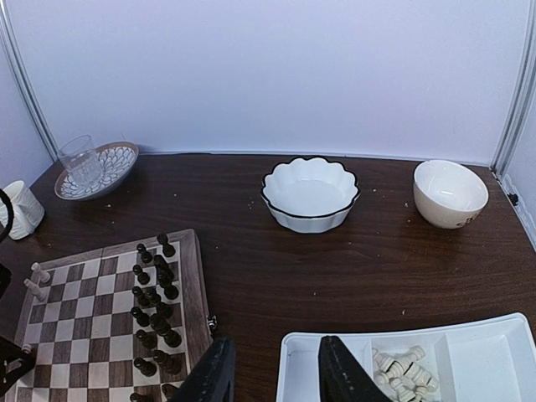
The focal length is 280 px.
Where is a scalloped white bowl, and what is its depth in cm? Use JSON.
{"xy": [310, 194], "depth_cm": 44.1}
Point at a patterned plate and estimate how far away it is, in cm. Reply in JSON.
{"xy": [118, 157], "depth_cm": 58.5}
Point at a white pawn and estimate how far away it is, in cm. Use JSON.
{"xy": [36, 291], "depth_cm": 28.1}
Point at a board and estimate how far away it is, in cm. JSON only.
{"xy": [79, 331], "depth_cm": 26.0}
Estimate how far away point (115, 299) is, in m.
0.296
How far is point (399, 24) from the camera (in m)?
0.383
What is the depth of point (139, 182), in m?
0.526
